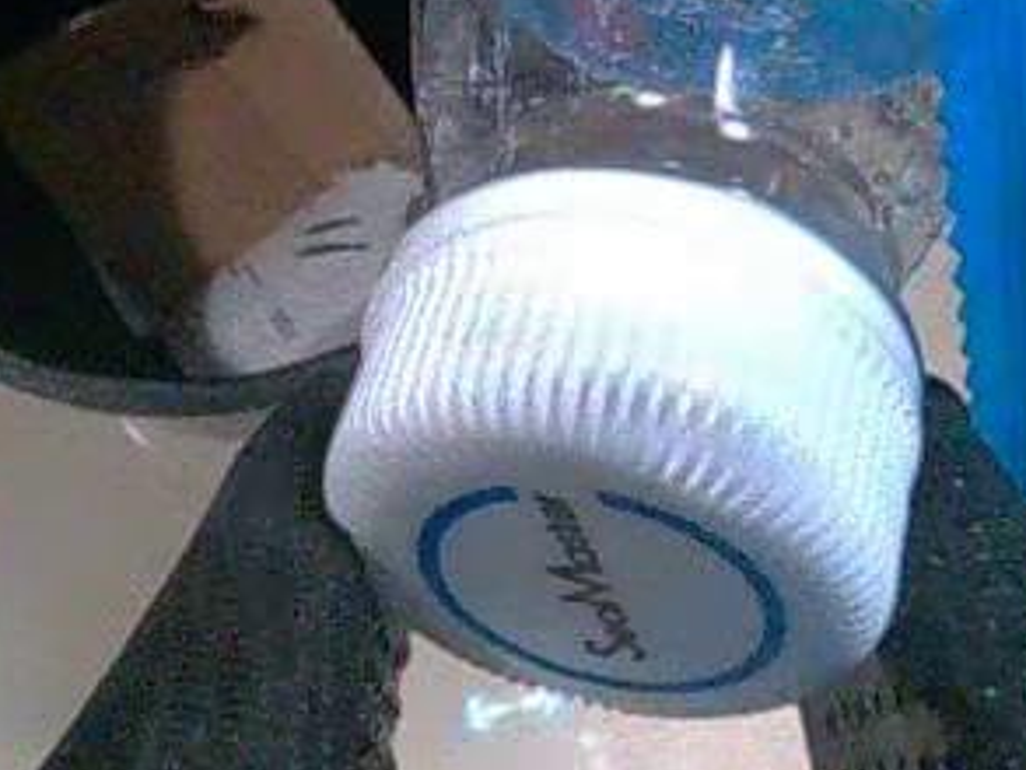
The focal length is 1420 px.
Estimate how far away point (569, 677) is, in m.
0.084
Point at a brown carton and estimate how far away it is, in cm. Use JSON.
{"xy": [204, 138], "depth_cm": 61.3}
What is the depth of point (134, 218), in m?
0.612
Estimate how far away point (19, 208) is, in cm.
58.1
